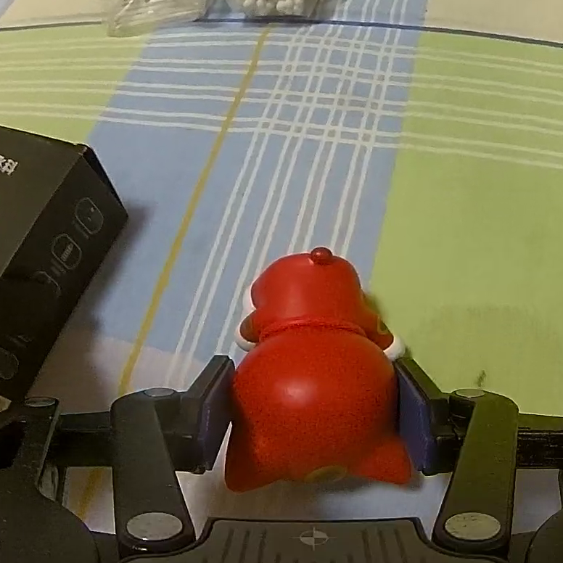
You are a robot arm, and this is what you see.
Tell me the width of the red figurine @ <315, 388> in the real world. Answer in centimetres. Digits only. 3.6
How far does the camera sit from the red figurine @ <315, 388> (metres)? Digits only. 0.115
